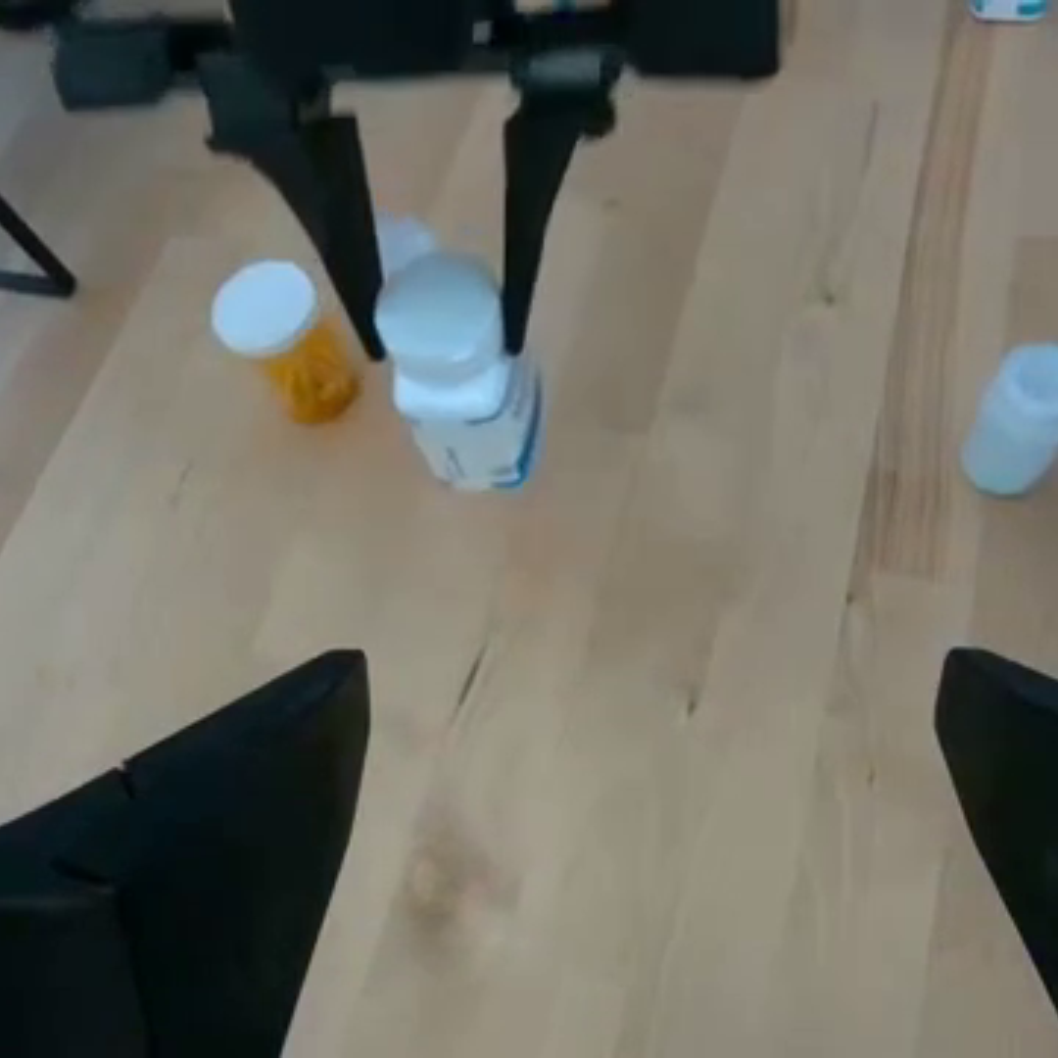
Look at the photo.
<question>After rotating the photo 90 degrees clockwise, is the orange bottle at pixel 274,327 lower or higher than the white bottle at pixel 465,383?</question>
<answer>Higher</answer>
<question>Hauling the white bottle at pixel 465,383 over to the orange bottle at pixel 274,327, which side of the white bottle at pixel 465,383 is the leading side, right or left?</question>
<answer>Left</answer>
